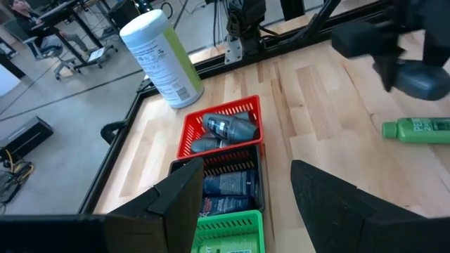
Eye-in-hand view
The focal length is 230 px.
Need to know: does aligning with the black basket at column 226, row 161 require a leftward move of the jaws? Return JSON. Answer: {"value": true}
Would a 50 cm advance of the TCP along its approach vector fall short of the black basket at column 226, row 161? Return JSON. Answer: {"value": false}
